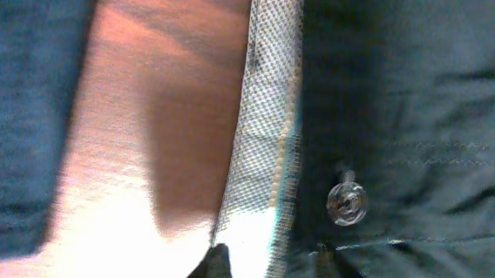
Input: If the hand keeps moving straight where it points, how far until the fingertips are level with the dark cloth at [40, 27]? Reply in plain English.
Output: In the pointing direction, the distance still to close between the jaws and the dark cloth at [40, 27] is 2.1cm.
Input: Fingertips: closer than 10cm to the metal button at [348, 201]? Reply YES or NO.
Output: YES
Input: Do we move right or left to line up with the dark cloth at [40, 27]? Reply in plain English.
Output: In this image, the dark cloth at [40, 27] sits on the gripper's left.
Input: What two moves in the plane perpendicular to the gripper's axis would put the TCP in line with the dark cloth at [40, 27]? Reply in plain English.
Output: The alignment correction needed for the dark cloth at [40, 27] in the end effector's frame is 6.9cm to the left and 7.0cm up.
